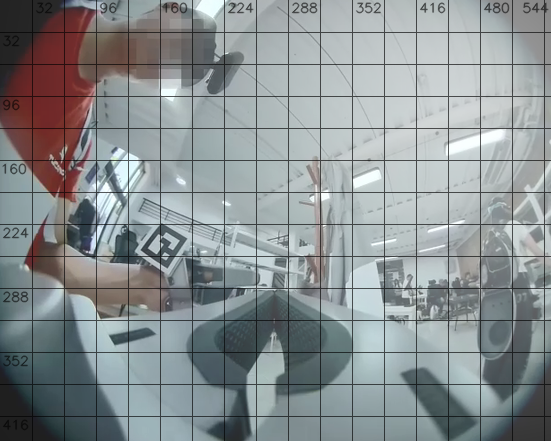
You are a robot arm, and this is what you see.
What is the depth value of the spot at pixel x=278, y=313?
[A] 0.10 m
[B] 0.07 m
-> [A] 0.10 m
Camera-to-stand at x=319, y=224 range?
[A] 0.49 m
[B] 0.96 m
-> [A] 0.49 m
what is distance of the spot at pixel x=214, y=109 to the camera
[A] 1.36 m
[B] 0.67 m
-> [A] 1.36 m
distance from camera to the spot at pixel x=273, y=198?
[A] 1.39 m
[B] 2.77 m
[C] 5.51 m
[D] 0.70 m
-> [B] 2.77 m
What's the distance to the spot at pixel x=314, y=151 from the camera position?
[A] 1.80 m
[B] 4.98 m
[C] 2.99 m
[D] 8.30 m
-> [A] 1.80 m
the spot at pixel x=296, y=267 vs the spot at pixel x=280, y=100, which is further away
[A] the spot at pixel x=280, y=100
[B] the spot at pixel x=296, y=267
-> [B] the spot at pixel x=296, y=267
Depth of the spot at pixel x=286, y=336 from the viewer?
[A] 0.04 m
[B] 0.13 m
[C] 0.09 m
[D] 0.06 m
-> [C] 0.09 m
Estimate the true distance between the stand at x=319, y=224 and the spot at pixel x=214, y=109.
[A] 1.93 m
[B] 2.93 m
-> [A] 1.93 m
